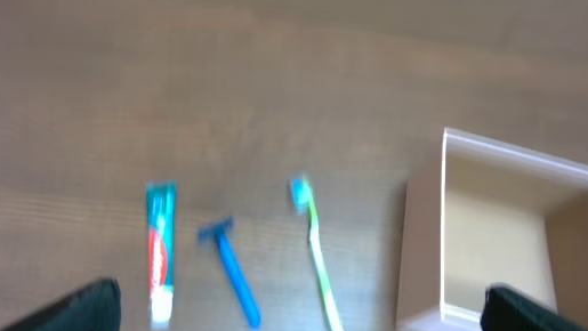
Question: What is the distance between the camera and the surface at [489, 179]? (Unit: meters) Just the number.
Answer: 0.425

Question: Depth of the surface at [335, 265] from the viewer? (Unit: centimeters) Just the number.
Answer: 40.2

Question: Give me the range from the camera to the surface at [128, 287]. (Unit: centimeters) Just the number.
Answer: 36.5

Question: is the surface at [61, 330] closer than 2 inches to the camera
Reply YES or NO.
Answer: NO

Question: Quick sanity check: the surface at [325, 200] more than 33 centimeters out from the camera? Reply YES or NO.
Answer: YES

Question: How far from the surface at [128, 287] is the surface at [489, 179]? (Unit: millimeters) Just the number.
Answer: 408

